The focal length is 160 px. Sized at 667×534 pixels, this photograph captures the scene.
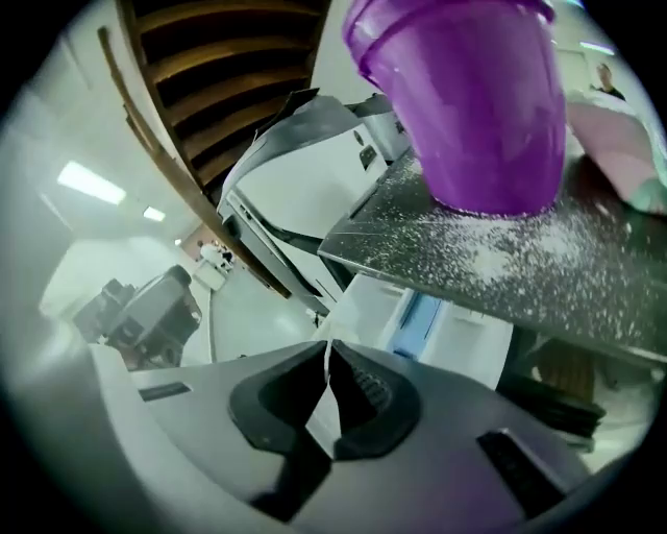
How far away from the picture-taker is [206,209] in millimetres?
984

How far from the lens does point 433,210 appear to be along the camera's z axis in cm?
12.7

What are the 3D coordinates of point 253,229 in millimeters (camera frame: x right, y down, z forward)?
(-290, -122, 521)

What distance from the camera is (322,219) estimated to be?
0.402 m

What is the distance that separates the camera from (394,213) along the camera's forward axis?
155 mm

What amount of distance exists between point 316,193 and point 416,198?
0.880 feet

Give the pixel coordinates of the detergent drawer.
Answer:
(459, 328)

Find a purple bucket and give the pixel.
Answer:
(470, 104)

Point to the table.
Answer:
(520, 261)

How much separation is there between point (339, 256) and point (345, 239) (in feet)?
0.083

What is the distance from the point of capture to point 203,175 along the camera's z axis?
0.908 m

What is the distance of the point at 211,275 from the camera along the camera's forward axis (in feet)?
10.297

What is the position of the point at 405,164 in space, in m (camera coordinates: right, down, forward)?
(0.121, -0.171, 0.230)

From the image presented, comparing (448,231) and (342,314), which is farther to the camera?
(342,314)

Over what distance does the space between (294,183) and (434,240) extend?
1.129 ft

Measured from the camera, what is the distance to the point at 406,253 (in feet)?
0.371

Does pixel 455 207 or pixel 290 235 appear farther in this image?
pixel 290 235

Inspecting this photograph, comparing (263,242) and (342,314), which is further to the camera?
(263,242)

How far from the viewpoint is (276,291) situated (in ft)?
4.705

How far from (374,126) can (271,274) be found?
1356mm
